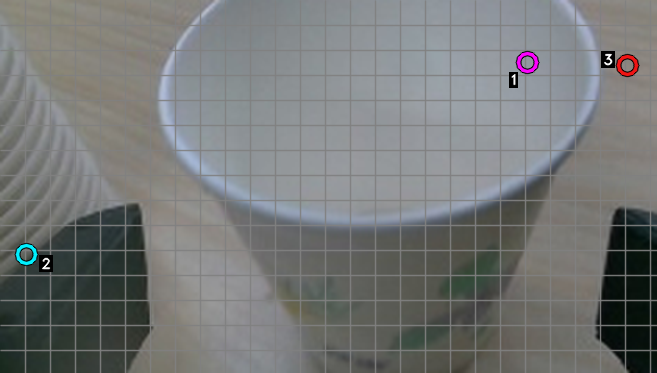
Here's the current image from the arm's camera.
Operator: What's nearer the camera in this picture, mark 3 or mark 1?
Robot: mark 1
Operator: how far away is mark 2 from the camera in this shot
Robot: 14.8 cm
